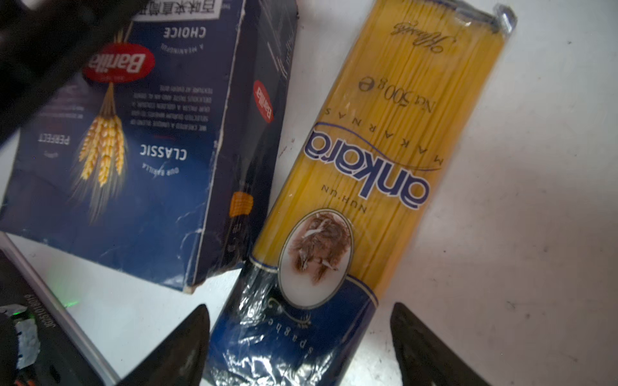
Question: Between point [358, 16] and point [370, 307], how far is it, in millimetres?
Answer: 197 mm

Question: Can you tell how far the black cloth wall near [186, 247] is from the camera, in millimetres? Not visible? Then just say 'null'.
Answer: null

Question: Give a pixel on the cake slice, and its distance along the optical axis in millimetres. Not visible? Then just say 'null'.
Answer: null

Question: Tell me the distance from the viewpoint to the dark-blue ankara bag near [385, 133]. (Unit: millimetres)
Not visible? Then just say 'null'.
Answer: 128 mm

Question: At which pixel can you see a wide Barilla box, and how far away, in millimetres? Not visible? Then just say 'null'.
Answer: [150, 150], 108 mm

